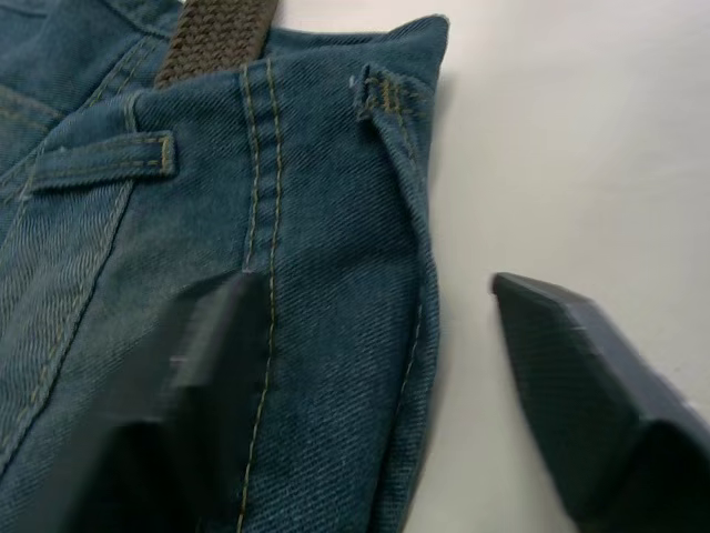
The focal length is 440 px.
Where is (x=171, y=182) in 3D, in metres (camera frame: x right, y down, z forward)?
(-0.046, -0.021, 0.110)

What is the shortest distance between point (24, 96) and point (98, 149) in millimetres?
49

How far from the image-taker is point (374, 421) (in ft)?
0.262

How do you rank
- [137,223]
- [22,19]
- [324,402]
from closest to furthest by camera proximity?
[324,402] < [137,223] < [22,19]

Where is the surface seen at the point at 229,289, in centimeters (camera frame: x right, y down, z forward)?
(-2.1, 0.4, 7.5)

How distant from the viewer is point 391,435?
0.276 feet

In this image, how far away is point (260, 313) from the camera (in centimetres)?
8.3

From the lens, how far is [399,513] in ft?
0.274

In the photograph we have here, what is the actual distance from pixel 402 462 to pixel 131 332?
0.063 meters

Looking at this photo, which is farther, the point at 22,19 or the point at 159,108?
the point at 22,19

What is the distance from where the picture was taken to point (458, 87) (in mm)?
126

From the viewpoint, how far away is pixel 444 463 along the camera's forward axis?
9.0 centimetres

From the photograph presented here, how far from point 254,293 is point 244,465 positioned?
3.0 centimetres

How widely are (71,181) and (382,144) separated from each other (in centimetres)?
8.7

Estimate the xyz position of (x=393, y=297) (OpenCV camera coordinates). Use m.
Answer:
(0.008, 0.006, 0.091)

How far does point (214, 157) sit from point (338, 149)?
0.030 metres

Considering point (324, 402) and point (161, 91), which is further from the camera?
point (161, 91)

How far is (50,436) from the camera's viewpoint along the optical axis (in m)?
0.085

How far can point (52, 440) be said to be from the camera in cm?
8.4

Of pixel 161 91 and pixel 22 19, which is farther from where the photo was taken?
pixel 22 19

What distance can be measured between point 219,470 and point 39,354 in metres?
0.065

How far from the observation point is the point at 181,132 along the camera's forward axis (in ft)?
0.375

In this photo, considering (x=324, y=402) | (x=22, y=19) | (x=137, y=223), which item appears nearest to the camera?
(x=324, y=402)
